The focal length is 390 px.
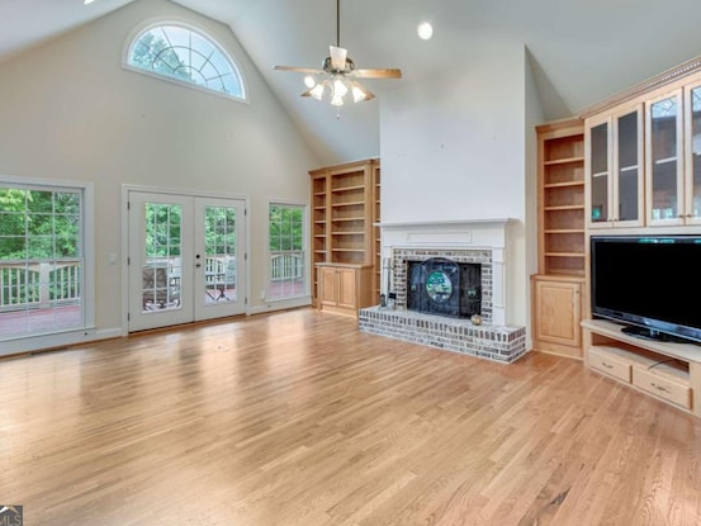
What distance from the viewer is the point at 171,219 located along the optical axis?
607cm

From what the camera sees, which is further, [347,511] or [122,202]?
[122,202]

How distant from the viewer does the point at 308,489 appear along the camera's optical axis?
2123 millimetres

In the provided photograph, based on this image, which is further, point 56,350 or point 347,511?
point 56,350

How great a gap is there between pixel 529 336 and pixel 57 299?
592 centimetres

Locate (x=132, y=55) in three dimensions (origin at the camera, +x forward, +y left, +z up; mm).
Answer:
(5552, 3097, 2950)

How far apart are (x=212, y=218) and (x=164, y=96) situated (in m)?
1.94

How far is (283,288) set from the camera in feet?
25.4

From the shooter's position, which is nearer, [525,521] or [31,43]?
[525,521]

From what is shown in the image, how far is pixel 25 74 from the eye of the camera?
463 centimetres

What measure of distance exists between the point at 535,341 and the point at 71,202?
6.15 meters

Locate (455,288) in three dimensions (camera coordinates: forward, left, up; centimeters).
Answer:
(526, -140, -34)

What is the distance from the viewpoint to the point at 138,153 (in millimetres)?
5654

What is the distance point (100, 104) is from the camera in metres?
5.25

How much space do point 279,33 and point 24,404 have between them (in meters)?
5.65

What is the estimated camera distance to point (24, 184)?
186 inches

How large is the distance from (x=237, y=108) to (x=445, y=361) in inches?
211

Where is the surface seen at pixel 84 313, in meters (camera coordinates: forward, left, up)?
(5.23, 3.56, -0.68)

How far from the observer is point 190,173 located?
246 inches

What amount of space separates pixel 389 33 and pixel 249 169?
10.8ft

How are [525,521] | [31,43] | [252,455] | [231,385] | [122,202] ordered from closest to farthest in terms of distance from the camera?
[525,521], [252,455], [231,385], [31,43], [122,202]

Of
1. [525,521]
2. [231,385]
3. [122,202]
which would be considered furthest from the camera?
[122,202]

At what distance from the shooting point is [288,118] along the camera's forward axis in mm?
7533
